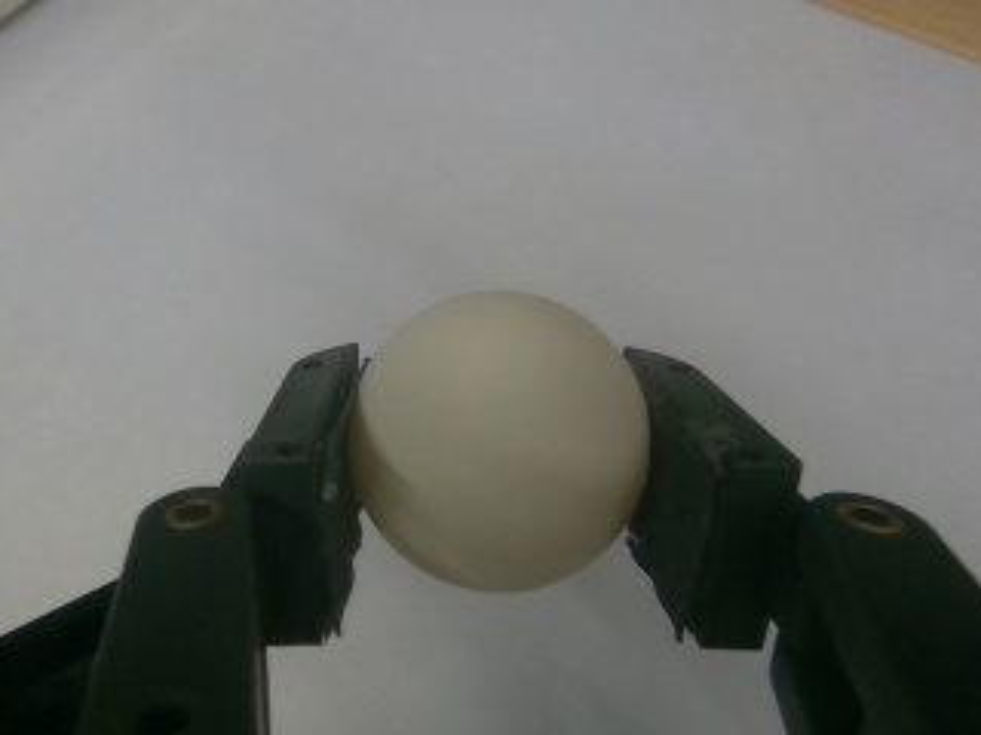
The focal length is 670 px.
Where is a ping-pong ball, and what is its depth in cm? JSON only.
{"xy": [488, 522], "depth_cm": 8.1}
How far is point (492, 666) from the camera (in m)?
0.166
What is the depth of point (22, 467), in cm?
19.9
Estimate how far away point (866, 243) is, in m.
0.210
